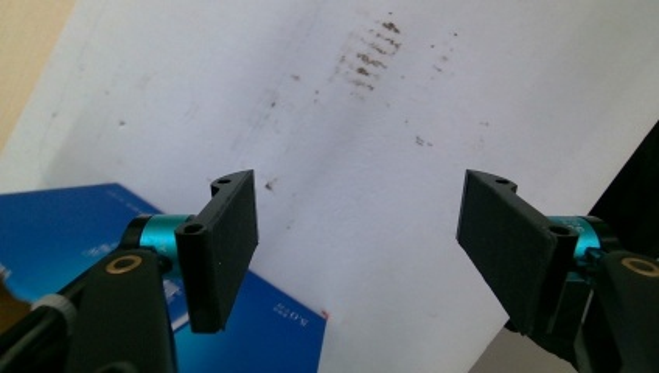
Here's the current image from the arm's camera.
[request] How much is the distance from the blue box near column 264, row 327 to pixel column 285, row 257?
[reply] Around 0.073 metres, point to point.
[request] Estimate the distance from the camera to pixel column 485, row 41.
[reply] Somewhere near 0.291 metres.
[request] please estimate depth for the sheet near column 389, row 195
[reply] 0.310 metres, roughly.
[request] Which sits further from the lens, the blue box near column 264, row 327 or pixel column 100, row 66?
[reply] Looks like pixel column 100, row 66.
[request] Need to know the nearer one: pixel column 285, row 257 or pixel column 513, row 283.
[reply] Pixel column 513, row 283 is closer.
[request] Estimate the camera's range to pixel column 114, row 61.
[reply] Roughly 0.318 metres.
